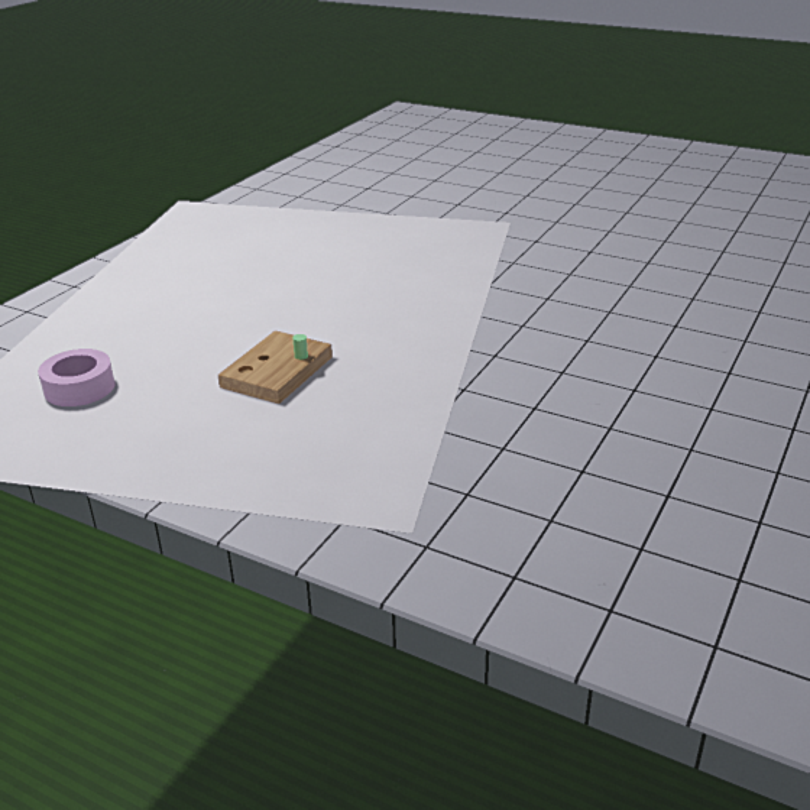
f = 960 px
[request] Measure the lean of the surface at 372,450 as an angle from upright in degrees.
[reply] 90
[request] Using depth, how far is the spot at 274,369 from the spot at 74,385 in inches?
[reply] 5.5
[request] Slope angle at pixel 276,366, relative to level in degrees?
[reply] 0
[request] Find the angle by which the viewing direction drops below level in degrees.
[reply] 33
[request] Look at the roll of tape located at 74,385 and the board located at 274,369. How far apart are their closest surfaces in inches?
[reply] 3.1
